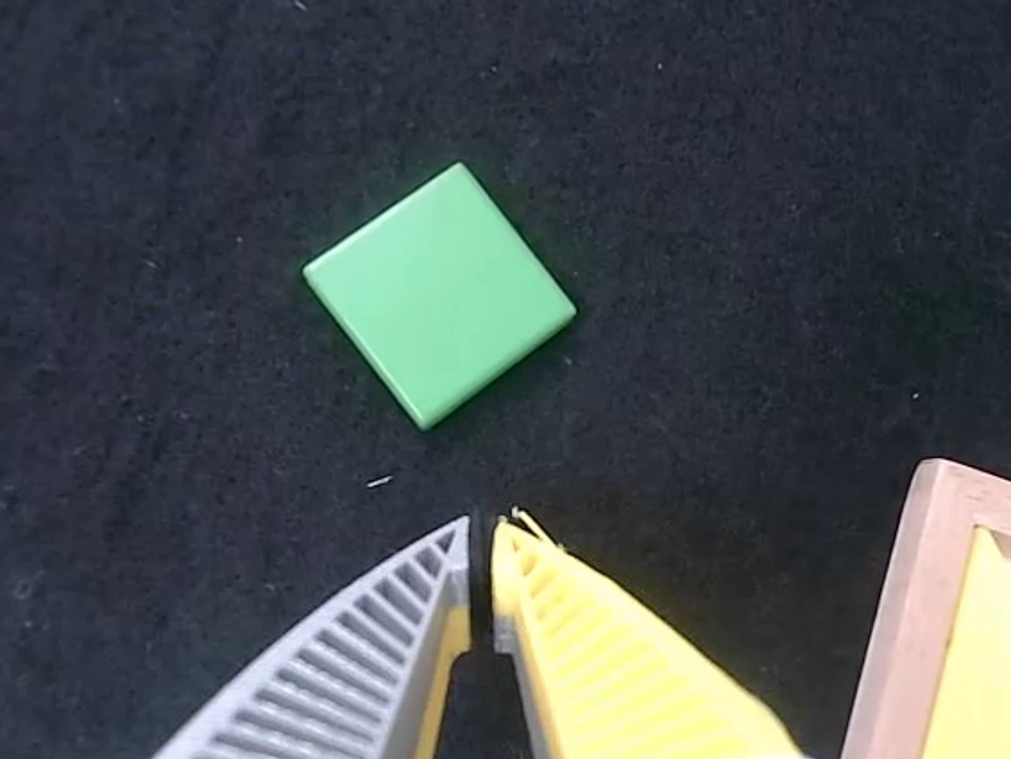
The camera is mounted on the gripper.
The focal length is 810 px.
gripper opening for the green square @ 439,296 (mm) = 35
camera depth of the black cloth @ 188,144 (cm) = 14.9
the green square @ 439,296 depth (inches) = 5.7
